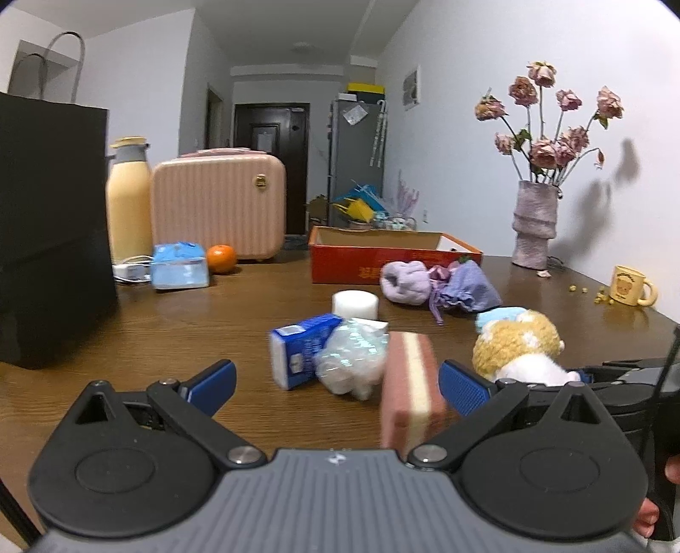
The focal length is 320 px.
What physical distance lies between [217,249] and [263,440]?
461 mm

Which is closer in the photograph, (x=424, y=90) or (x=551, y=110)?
(x=551, y=110)

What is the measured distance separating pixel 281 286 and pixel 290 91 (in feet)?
15.48

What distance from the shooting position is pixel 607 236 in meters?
0.66

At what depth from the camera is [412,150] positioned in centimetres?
229.2

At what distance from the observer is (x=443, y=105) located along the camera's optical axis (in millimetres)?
1685

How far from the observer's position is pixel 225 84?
357.3cm

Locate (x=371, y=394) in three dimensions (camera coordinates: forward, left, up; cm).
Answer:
(27.9, -3.0, -10.1)

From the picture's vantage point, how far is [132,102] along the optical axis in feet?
6.99

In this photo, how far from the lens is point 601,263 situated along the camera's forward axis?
0.69m

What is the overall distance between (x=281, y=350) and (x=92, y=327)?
0.31 m

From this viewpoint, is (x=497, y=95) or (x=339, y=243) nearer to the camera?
(x=339, y=243)

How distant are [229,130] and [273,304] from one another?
4607 mm

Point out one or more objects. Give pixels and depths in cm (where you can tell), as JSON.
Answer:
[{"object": "pink-and-cream layered sponge", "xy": [410, 395], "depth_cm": 17.4}, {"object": "red cardboard box", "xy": [365, 264], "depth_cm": 56.1}, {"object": "yellow mug", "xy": [630, 286]}]

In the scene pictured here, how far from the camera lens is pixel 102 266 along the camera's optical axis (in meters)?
0.41

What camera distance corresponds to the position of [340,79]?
4.11 m

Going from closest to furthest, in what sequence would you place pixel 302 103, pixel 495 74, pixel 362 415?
pixel 362 415
pixel 495 74
pixel 302 103

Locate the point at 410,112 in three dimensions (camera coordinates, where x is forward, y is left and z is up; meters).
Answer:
(2.261, -0.583, 1.380)
